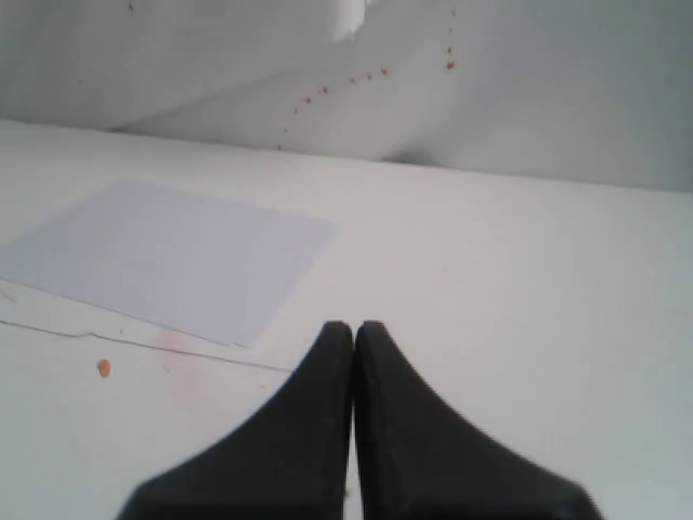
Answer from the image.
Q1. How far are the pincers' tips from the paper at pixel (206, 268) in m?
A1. ~0.425 metres

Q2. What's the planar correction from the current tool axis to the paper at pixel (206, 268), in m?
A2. 0.133 metres left, 0.135 metres down

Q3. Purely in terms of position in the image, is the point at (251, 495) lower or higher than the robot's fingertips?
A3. lower

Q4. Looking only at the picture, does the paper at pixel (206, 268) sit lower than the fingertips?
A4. no

